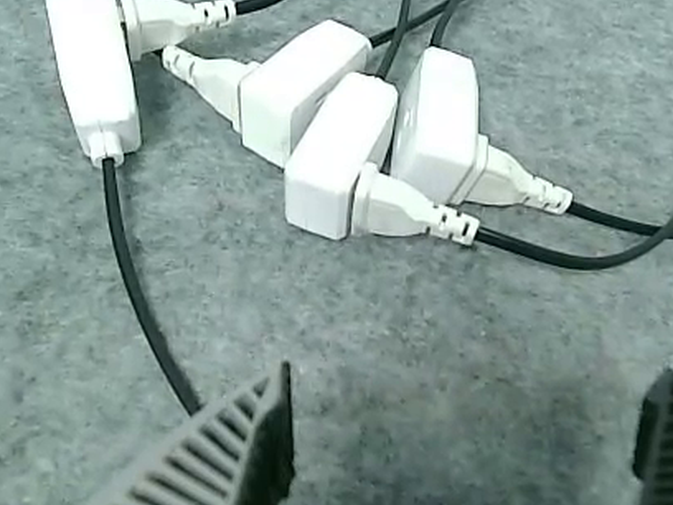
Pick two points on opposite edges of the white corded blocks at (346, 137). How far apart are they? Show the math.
Physical size: about 4.5 cm
Edges: (304, 228), (373, 80)
Size in pixels = sqrt((373 - 304)^2 + (228 - 80)^2) = 163 px
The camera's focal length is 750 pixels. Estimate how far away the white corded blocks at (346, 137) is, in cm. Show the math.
Depth = focal length * physical size / size in pixels = 750 * 4.5 / 163 = 20.7 cm
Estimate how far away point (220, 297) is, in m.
0.195
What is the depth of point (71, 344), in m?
0.185
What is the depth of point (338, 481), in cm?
17.9
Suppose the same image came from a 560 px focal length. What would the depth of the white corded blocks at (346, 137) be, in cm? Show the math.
Depth = focal length * physical size / size in pixels = 560 * 4.5 / 163 = 15.5 cm
